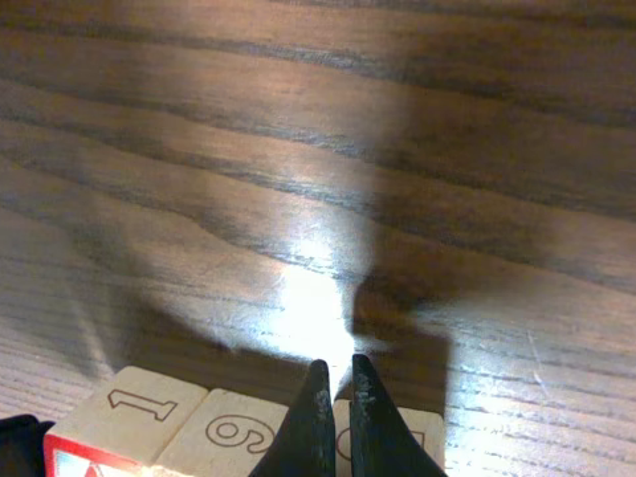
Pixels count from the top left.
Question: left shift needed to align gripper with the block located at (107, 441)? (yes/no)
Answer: Yes.

